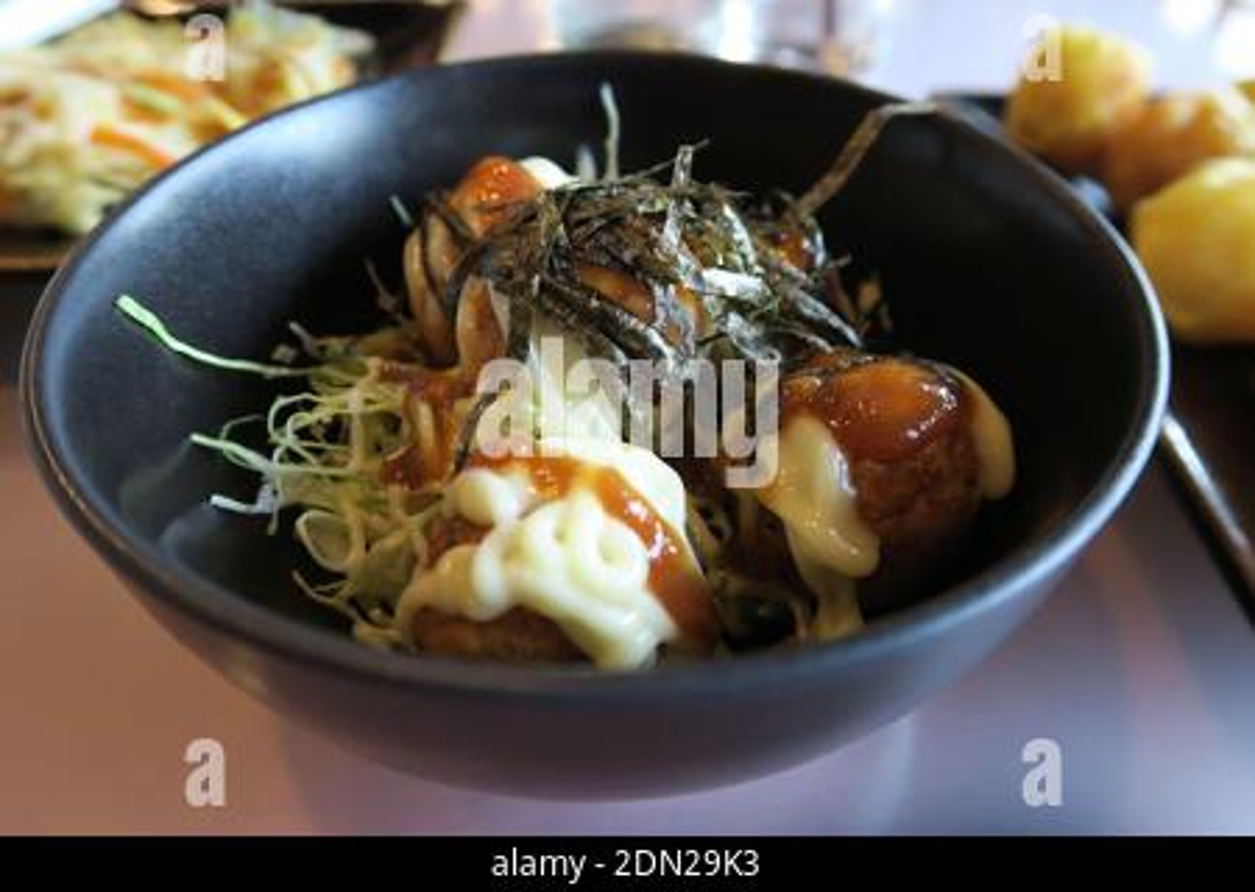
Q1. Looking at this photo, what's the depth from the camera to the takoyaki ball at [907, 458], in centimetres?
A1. 26.3 centimeters.

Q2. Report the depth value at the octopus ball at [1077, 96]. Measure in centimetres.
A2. 38.6 centimeters.

